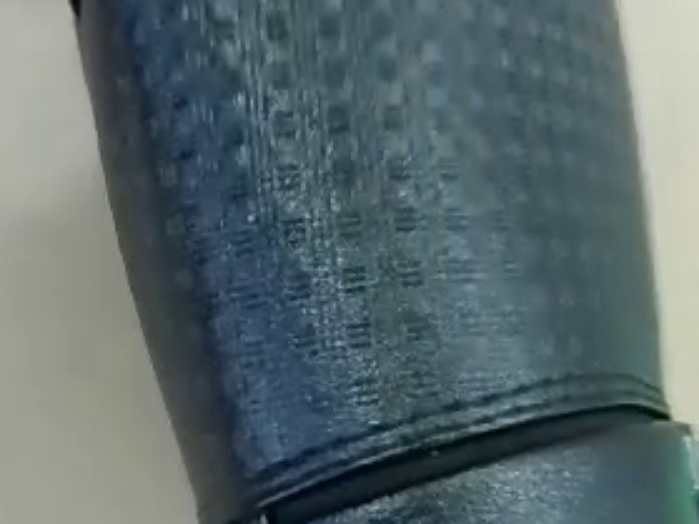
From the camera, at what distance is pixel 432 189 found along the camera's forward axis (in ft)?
0.299

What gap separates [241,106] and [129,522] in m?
0.126

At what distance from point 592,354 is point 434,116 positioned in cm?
3.0

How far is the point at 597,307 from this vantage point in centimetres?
9.6

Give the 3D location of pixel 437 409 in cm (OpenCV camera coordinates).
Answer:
(0.9, 1.4, 8.8)

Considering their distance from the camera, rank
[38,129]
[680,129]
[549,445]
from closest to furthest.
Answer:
[549,445], [38,129], [680,129]

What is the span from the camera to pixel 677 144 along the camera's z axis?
19.0 cm

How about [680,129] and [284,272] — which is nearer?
[284,272]

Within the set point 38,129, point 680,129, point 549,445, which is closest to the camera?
point 549,445

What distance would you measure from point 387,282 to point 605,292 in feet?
0.084

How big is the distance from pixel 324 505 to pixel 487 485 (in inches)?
0.64

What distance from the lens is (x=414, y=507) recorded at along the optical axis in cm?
8.4

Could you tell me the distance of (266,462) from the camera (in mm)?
91

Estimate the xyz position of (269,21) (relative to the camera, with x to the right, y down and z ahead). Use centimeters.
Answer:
(-0.8, -2.5, 9.3)

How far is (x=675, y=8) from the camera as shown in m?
0.181

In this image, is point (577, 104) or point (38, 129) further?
point (38, 129)

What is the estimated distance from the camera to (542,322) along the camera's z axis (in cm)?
9.2

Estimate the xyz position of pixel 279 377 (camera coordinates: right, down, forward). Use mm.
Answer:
(-7, 12, 91)

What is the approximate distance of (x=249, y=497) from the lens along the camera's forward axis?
92 mm

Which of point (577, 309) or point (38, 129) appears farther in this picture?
point (38, 129)

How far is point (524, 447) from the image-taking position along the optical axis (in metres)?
0.087
